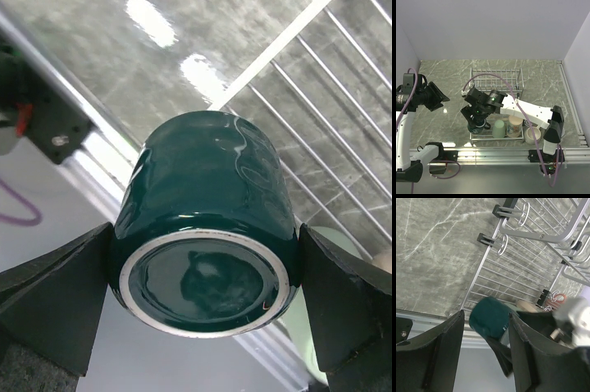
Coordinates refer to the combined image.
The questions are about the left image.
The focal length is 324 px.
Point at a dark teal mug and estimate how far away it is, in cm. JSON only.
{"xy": [205, 236], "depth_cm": 11.5}
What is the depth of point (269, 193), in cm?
13.3
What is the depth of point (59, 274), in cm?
9.5
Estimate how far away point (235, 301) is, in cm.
13.4
